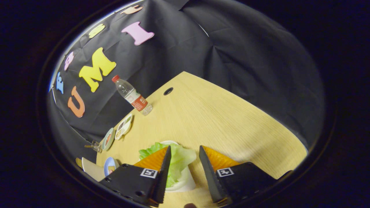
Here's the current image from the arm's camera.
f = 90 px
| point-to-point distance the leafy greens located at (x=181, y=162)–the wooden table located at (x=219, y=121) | 117 mm |
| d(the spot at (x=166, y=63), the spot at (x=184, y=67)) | 147 mm |
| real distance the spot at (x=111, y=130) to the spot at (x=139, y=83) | 476 mm |
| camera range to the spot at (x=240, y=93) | 827 mm |
